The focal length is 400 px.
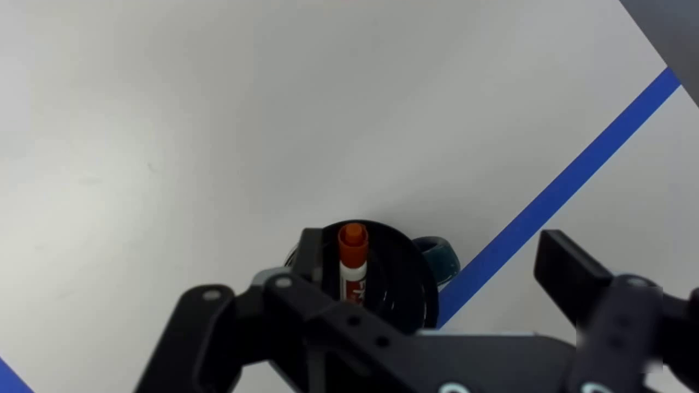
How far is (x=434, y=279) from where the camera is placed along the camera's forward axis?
25.8cm

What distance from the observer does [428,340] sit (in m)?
0.09

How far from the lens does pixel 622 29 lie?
0.40 m

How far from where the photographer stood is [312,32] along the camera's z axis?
0.34 m

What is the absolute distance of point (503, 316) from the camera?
36.4 centimetres

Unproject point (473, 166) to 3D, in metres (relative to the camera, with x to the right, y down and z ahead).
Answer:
(0.110, -0.029, 0.364)

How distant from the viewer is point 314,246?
0.14 metres

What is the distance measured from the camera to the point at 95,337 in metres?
0.30

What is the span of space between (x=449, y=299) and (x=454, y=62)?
0.21 metres

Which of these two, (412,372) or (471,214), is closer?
(412,372)

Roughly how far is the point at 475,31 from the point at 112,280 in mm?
370

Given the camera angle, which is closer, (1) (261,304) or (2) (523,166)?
(1) (261,304)

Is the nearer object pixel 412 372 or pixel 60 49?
pixel 412 372

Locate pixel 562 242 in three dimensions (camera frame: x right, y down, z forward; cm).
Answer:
(7.4, 1.6, 14.2)

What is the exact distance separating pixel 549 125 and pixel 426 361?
36.2 cm

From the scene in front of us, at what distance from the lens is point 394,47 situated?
35.2 centimetres

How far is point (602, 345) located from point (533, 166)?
321 millimetres

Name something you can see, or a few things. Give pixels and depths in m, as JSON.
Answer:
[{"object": "mug", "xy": [402, 283], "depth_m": 0.264}, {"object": "marker", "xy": [354, 251], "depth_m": 0.236}]
